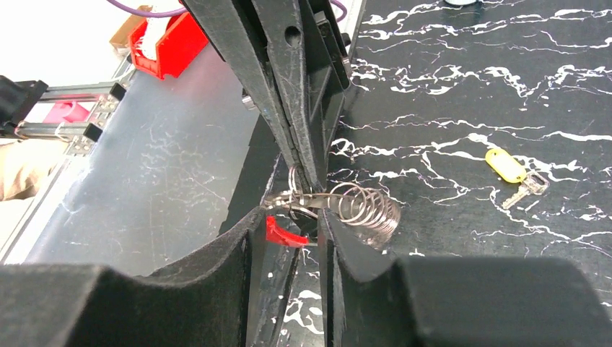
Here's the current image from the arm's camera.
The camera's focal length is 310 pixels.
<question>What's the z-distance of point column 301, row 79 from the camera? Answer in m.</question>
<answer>0.16 metres</answer>
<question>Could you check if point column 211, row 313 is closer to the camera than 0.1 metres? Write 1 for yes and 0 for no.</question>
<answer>1</answer>
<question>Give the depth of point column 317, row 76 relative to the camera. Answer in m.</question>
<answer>0.19 metres</answer>
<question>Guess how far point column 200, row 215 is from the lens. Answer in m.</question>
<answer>0.46 metres</answer>
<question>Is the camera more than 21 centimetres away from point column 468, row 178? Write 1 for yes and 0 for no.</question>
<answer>1</answer>
